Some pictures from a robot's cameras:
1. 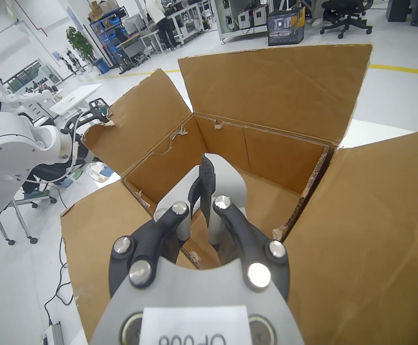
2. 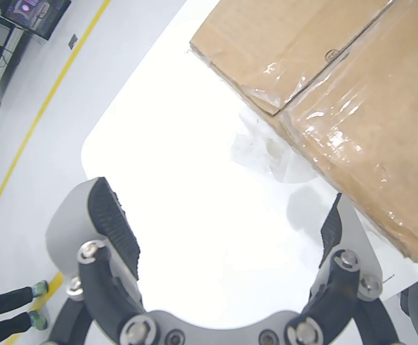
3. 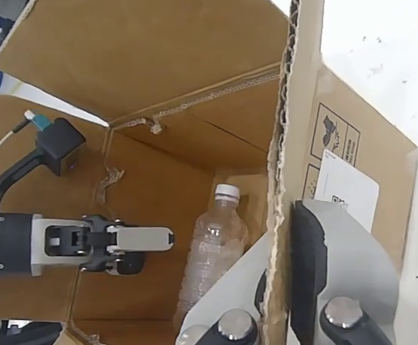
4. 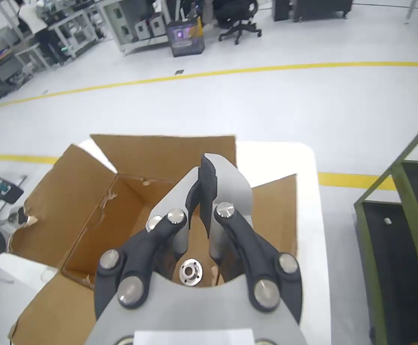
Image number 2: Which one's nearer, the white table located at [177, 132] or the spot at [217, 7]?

the spot at [217, 7]

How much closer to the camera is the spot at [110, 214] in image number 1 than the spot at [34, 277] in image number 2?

1592 millimeters

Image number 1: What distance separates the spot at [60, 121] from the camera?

3760 millimeters

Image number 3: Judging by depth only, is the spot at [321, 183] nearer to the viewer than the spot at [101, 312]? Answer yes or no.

yes

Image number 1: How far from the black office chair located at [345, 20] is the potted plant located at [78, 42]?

6954 millimeters

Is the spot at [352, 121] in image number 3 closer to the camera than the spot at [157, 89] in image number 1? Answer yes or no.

yes

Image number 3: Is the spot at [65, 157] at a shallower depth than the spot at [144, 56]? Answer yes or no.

no

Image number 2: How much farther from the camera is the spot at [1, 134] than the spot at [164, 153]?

2207 millimeters

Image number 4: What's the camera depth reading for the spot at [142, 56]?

3025 millimeters

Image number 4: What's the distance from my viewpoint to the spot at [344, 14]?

2628 millimeters

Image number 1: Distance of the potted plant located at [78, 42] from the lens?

4723 millimeters

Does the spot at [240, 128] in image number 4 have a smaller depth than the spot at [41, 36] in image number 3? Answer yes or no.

no

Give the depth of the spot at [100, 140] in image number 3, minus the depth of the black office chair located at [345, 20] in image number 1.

-1462 millimeters

